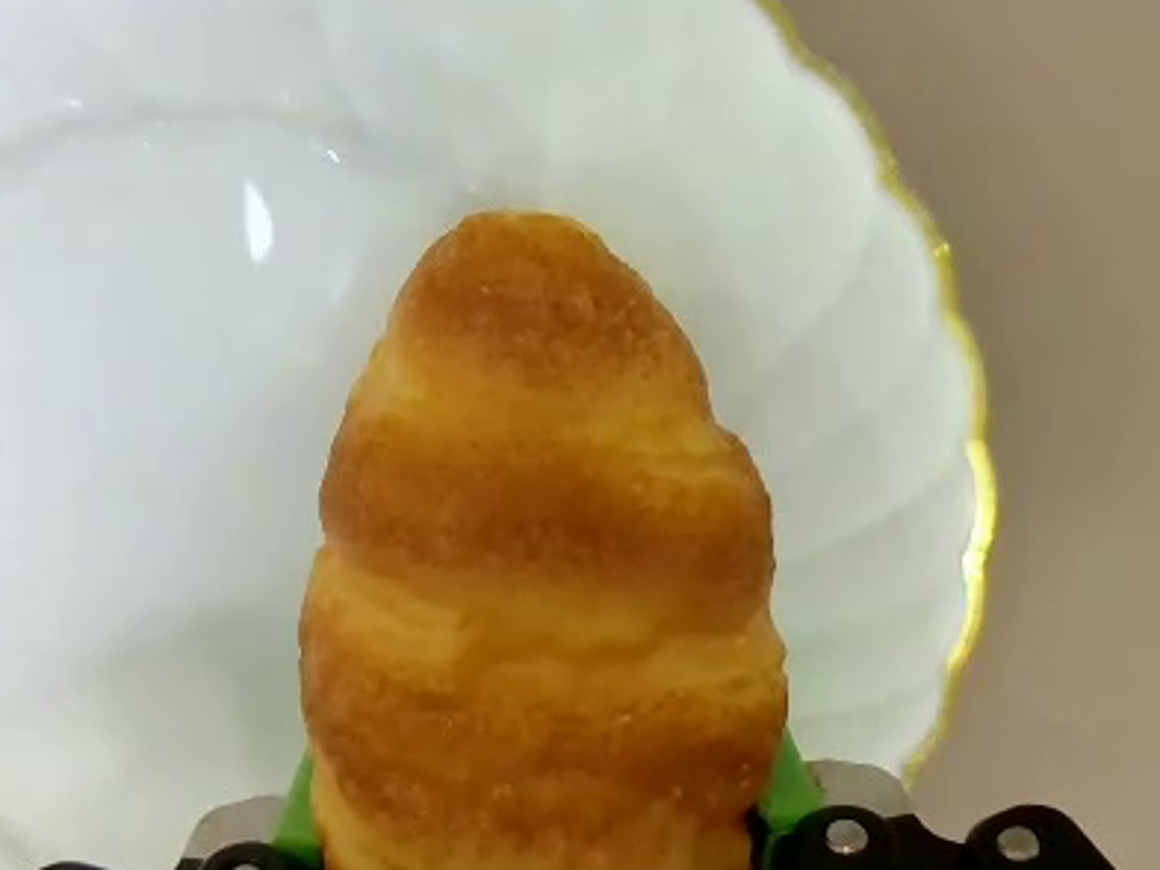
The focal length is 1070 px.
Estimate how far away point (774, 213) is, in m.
0.13
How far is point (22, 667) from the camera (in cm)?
16.1
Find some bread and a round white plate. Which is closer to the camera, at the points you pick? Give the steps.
Bread: pixel (544, 659), depth ≈ 9.7 cm
Round white plate: pixel (28, 210), depth ≈ 13.1 cm
Depths: 9.7 < 13.1
Answer: bread
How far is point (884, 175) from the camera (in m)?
0.13
